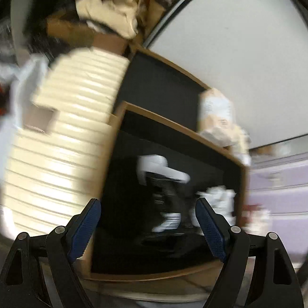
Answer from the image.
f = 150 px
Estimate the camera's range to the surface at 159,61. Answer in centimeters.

32.8 centimeters.

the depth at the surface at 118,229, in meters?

0.206 meters.

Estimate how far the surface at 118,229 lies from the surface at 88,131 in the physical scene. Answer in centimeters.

16.6 centimeters.

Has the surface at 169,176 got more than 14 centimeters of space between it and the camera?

Yes.

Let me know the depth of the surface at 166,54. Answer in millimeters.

316 millimeters.

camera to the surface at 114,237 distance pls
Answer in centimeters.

20.0 centimeters.

